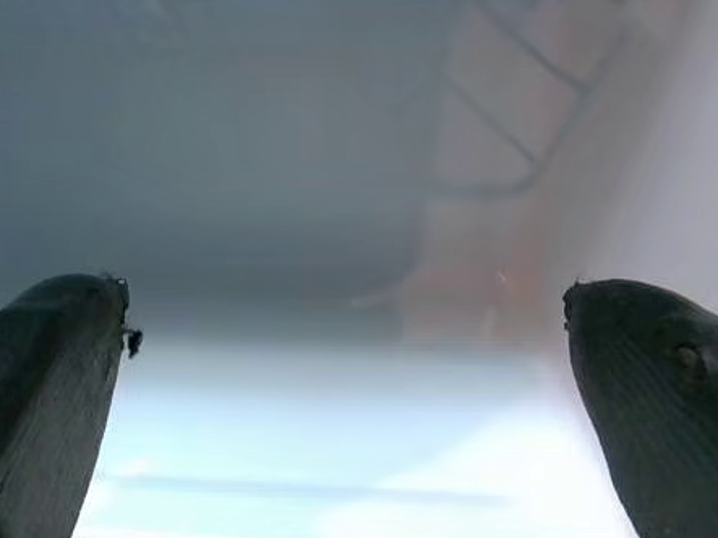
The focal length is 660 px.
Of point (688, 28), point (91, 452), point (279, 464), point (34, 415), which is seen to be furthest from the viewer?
point (279, 464)

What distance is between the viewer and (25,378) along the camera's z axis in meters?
0.065

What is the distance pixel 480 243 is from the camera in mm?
371

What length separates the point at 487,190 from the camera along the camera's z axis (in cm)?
36.0

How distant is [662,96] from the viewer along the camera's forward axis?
0.253 meters

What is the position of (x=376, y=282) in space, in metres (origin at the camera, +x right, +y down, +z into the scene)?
(0.009, 0.007, 0.377)

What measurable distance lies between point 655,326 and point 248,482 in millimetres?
215

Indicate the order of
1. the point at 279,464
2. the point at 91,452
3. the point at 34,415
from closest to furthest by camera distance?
the point at 34,415
the point at 91,452
the point at 279,464

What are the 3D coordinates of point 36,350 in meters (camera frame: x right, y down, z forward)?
(-0.035, 0.009, 0.069)

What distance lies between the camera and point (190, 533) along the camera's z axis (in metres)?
0.243

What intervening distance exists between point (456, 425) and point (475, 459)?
0.021 meters

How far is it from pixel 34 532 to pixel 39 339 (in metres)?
0.020

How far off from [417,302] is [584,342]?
0.907ft

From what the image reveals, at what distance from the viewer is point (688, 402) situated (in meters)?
0.074

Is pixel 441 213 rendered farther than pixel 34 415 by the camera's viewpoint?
Yes

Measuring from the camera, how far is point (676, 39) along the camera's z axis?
0.243 meters

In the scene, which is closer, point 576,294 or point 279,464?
point 576,294

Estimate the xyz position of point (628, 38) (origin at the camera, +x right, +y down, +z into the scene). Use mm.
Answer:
(113, -97, 281)

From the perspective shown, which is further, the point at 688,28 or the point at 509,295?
the point at 509,295

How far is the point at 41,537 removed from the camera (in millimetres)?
69

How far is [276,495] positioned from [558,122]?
0.219m

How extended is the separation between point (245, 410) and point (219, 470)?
0.037 meters

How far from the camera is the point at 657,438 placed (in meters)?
0.080
